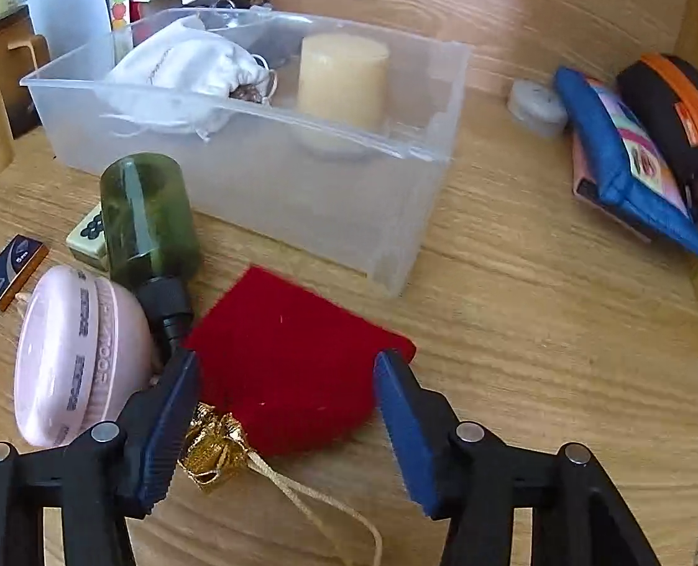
how far is point column 306, row 559 from point column 514, row 379 in real life Answer: 11.4 centimeters
how much further is point column 514, row 209 than point column 514, row 379 from the cam Answer: 7.5 centimeters
For point column 509, row 332 and point column 244, row 398, which is farther from the camera? Answer: point column 509, row 332
depth of point column 367, row 476 Answer: 12.7 centimeters
Camera-to-point column 225, row 149 range? Answer: 15.0 centimeters
Range to point column 306, row 559? Answer: 10.5 centimeters
